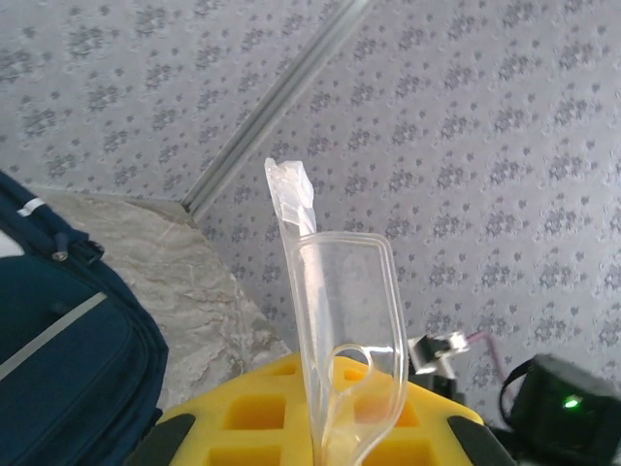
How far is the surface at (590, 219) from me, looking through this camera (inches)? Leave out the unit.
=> 23.2
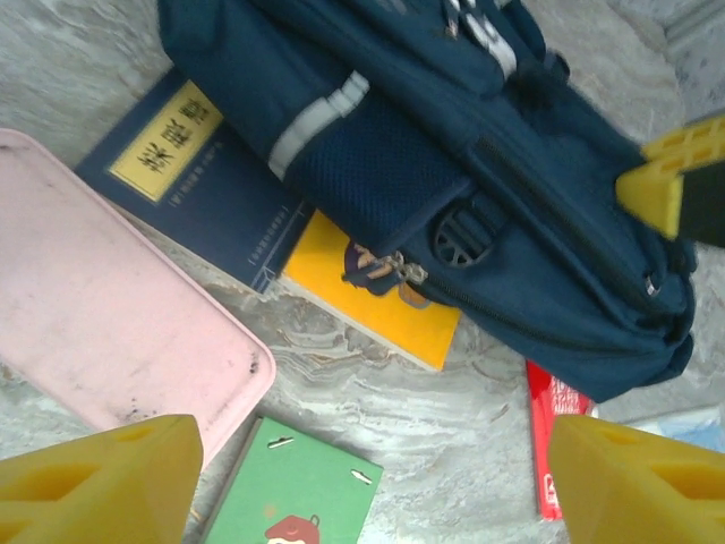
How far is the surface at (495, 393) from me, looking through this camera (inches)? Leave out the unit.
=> 14.9
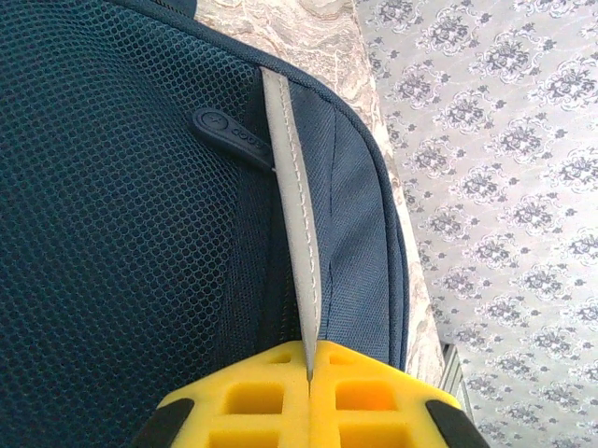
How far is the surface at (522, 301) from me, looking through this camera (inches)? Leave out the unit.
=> 24.1
